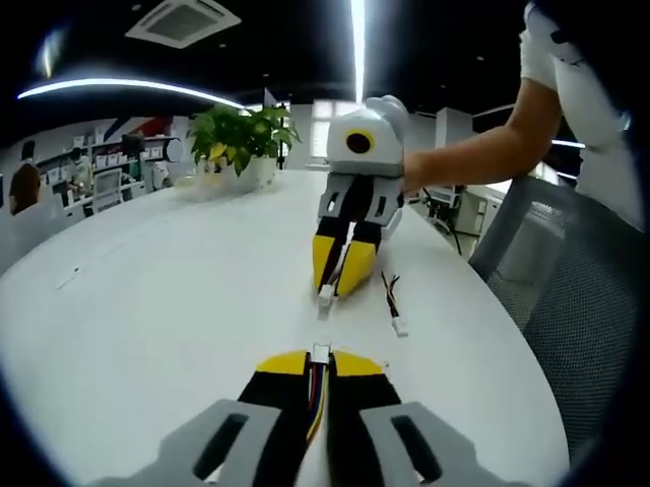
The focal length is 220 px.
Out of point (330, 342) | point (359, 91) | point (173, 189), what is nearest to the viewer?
point (330, 342)

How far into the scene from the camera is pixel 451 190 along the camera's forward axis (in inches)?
110.82

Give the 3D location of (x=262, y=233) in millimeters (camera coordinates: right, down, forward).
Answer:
(-92, -31, 327)

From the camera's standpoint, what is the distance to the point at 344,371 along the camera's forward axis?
0.267ft

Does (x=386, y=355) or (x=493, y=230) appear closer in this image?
(x=386, y=355)

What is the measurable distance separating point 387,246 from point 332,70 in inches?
185.07

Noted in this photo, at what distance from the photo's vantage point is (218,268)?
223mm

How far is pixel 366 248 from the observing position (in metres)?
0.177

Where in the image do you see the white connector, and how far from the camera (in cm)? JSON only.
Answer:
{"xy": [321, 353], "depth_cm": 11.8}

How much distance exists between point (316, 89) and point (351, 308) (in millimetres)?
5769

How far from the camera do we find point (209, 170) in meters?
0.547

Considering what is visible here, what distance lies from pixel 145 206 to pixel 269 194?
0.451m

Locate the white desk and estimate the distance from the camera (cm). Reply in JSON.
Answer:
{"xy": [152, 304], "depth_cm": 15.1}

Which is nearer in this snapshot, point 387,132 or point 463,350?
point 463,350

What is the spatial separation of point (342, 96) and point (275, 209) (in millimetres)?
5755

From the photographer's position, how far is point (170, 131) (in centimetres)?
410.6

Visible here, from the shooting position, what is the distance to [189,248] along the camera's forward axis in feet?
0.867

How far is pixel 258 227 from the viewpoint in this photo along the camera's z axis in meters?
0.352

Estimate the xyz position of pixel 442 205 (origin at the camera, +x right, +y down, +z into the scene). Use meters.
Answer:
(2.043, -0.812, 3.140)
